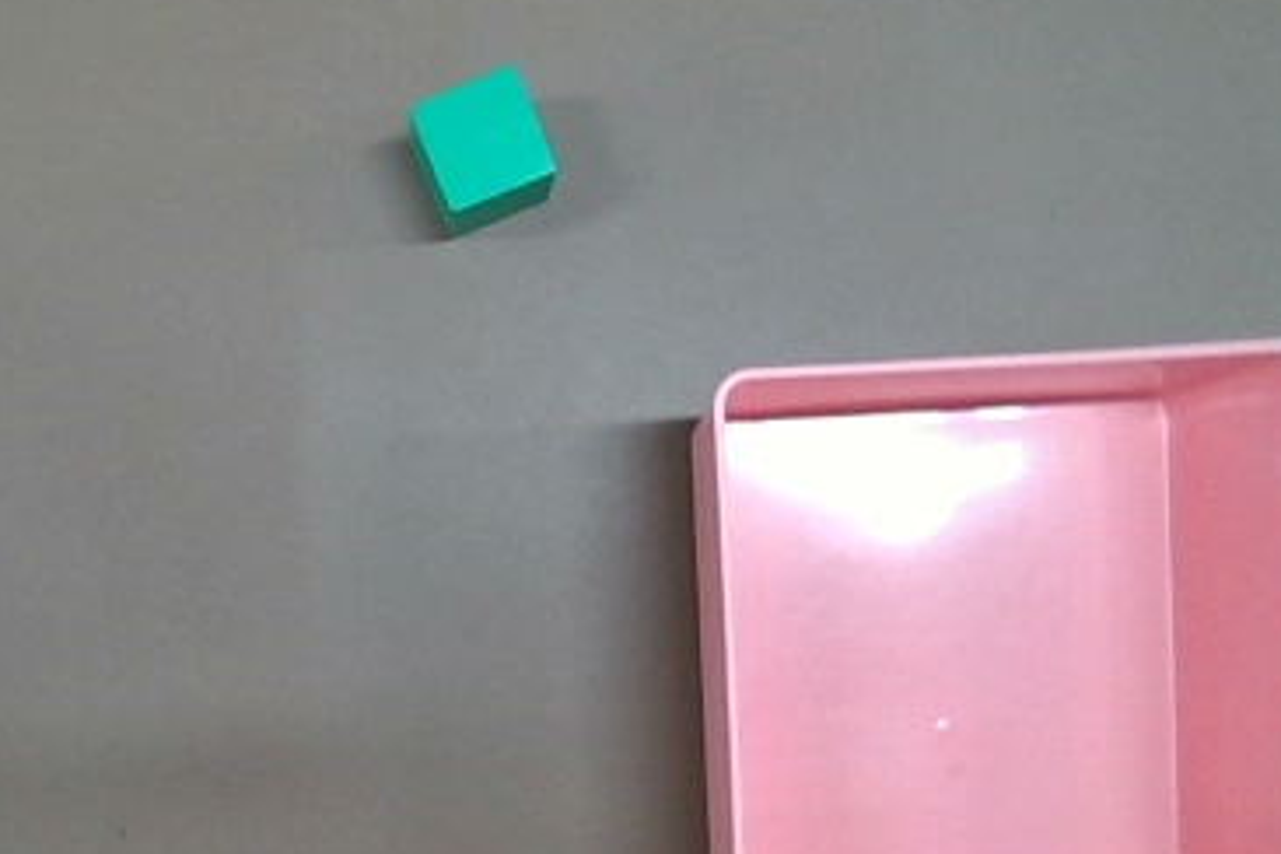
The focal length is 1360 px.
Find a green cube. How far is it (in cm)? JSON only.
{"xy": [484, 148], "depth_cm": 57.6}
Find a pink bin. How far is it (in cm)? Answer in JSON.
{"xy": [1020, 750], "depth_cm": 63.4}
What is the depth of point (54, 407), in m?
0.629
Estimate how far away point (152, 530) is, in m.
0.633
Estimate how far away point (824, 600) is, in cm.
63.1
